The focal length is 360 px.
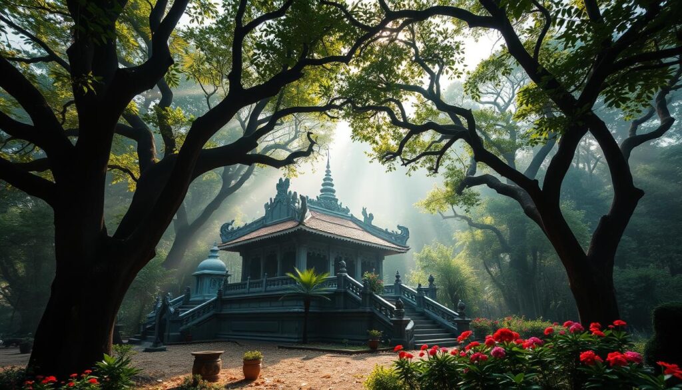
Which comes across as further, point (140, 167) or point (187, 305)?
point (187, 305)

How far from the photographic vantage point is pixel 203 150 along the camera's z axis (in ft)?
28.8

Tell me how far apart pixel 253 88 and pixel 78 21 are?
3257mm

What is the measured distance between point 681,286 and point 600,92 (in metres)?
20.7

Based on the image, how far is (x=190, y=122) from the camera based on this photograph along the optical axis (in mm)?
12766

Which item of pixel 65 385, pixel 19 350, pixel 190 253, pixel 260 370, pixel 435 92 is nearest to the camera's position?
pixel 65 385

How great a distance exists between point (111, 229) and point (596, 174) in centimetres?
5292

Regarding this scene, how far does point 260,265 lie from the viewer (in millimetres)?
23031

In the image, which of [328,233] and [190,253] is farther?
[190,253]

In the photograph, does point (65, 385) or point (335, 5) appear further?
point (335, 5)

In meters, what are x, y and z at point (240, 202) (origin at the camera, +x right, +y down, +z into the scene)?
(-14.04, 1.03, 49.97)

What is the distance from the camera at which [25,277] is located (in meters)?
26.7

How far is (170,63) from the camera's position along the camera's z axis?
7.45m

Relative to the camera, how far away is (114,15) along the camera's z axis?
7078mm

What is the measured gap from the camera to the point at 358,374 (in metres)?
8.55

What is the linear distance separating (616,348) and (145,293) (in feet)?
94.3

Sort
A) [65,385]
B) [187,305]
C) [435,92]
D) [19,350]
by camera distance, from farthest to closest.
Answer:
[187,305] > [19,350] > [435,92] > [65,385]

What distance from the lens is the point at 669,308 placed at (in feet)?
20.4

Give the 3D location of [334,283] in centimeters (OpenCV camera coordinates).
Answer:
(-32, 438, 1777)

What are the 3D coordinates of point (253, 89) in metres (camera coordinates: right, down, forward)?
(-1.98, -2.38, 8.06)

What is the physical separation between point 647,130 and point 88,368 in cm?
5089

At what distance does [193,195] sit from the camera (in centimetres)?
4694

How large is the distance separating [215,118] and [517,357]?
680 centimetres
